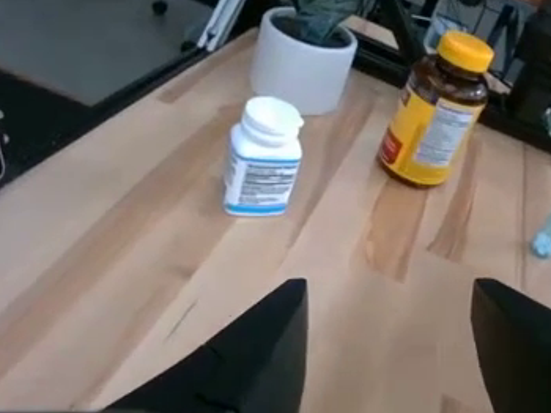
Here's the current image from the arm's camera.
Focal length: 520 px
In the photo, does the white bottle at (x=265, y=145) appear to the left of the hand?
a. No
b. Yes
b. Yes
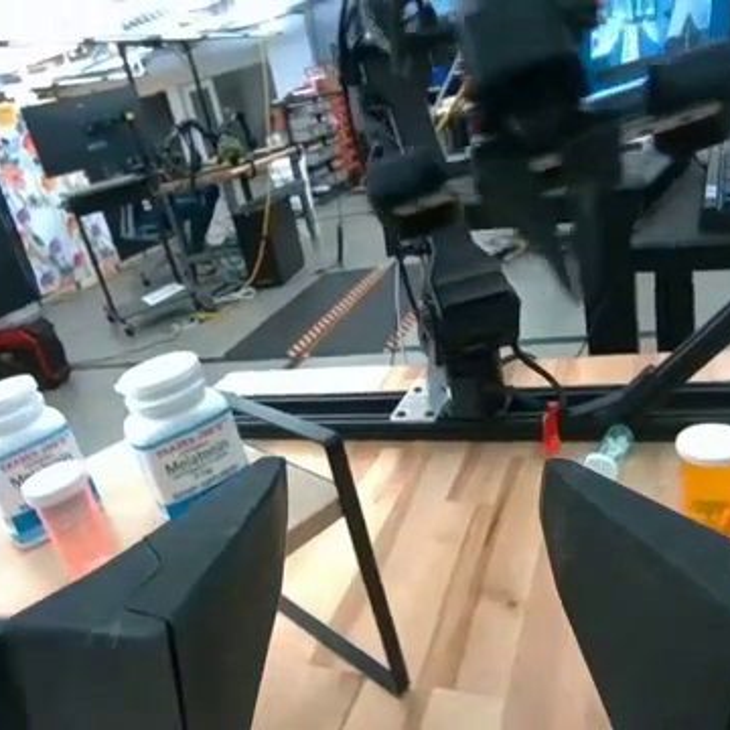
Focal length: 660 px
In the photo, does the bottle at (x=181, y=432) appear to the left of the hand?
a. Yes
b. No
a. Yes
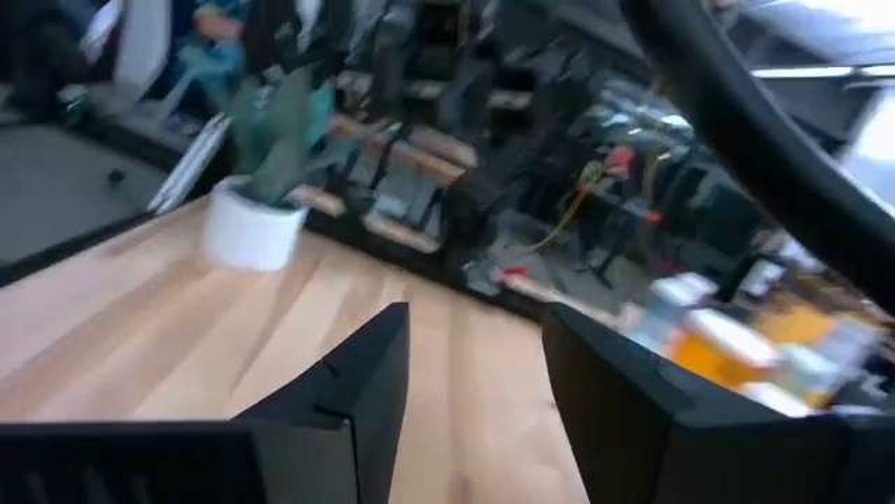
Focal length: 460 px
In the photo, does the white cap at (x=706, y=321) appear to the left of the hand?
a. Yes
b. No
b. No
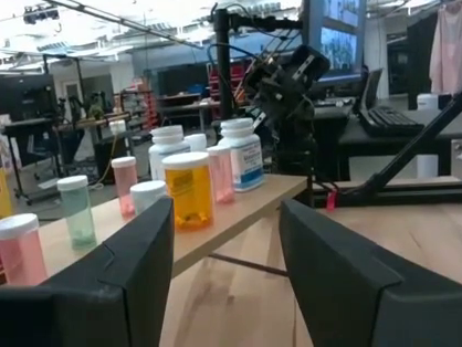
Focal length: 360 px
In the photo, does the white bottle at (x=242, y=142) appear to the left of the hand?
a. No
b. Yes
a. No
